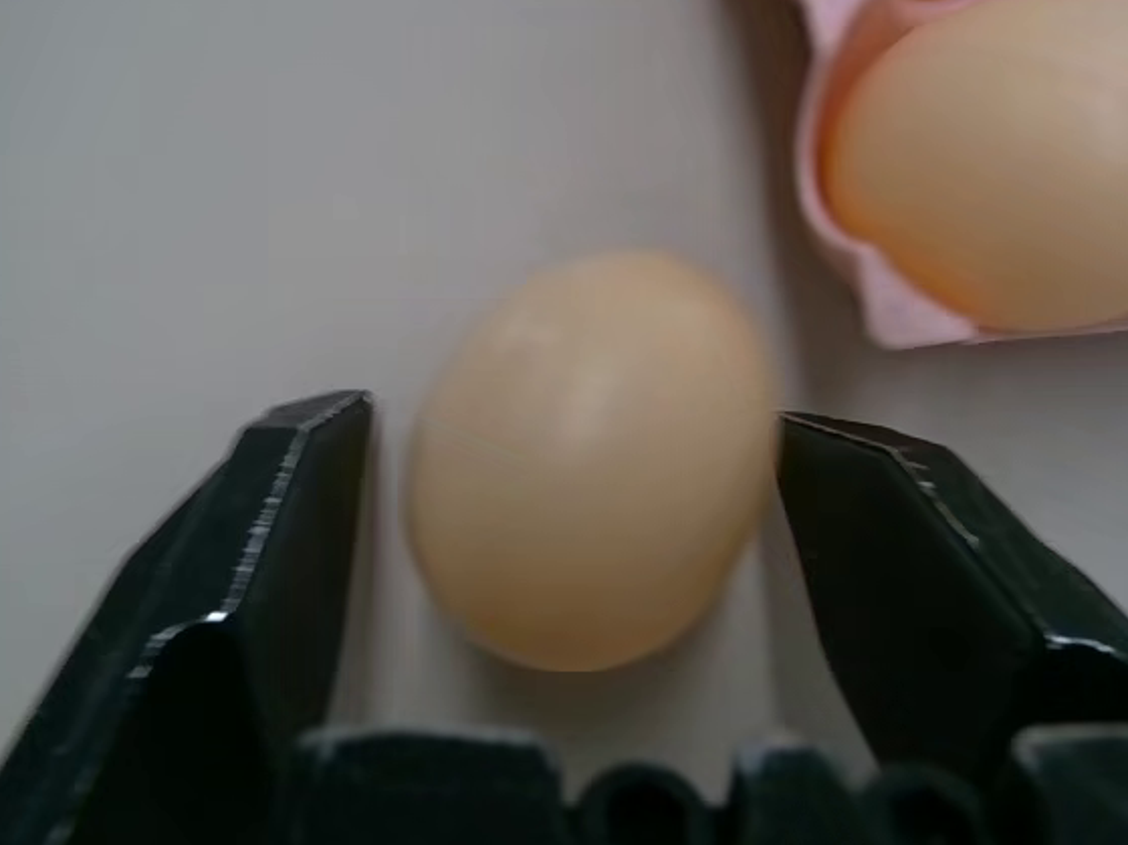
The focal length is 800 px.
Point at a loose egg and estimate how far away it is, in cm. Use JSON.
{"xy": [586, 452], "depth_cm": 7.5}
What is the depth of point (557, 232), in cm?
11.3
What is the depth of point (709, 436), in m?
0.079
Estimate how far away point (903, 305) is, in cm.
9.3
